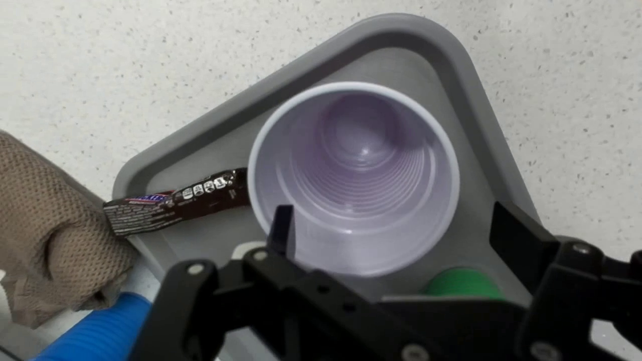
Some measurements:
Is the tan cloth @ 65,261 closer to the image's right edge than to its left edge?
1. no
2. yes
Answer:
1. no
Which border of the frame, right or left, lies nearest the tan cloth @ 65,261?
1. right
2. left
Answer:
2. left
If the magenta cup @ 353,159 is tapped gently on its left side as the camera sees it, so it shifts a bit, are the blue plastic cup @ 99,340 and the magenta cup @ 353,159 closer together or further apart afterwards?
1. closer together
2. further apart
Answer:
2. further apart
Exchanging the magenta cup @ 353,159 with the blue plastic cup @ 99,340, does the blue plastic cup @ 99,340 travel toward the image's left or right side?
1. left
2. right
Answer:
2. right
